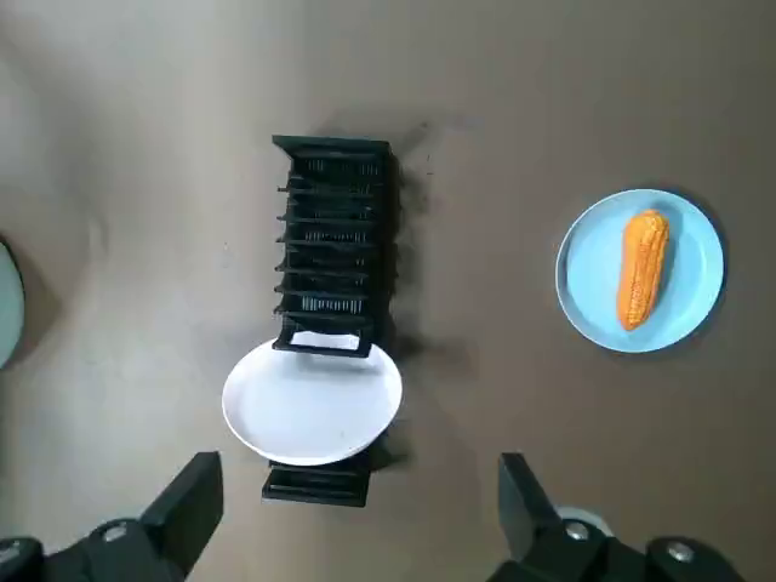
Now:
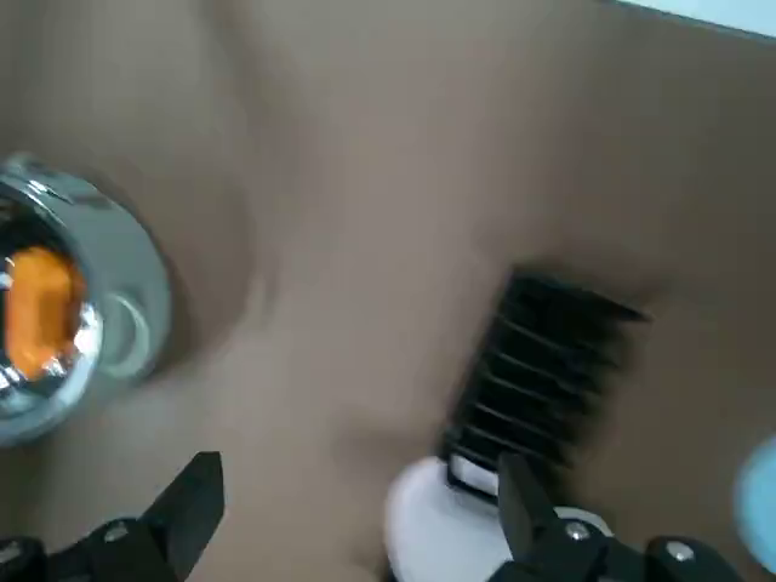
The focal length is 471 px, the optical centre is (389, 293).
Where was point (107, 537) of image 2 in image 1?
on the gripper
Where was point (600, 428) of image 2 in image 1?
[420, 267]
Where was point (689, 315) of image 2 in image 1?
[462, 141]
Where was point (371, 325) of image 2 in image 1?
[196, 237]
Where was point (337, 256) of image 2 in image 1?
[149, 185]
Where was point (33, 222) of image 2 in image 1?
out of view
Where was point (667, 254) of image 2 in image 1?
[425, 91]
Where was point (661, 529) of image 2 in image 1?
[504, 342]
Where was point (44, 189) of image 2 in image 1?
out of view
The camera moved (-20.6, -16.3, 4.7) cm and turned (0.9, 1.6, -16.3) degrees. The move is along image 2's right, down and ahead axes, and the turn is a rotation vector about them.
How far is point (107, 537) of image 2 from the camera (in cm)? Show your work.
Same point in image 1: it moves with the camera, so can't triangulate
Depth by eye ≈ 9.5 cm
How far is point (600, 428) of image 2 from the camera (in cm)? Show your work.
Same point in image 1: (420, 267)
Lens distortion: small
With the camera's turn undone = (420, 267) rotated by (-0.9, -1.6, 16.3) degrees = (412, 282)
Shift in x = 412 - 600 = -188 px
Pixels from centre = 412 - 389 = 23 px
Depth = (focal length * move right - pixels from centre * move ahead) / shift = (471 * (-20.6) - 23 * 4.7) / (-188) = (-9702.6 - 108.1) / (-188) = -9810.7 / (-188) = 52.2 cm
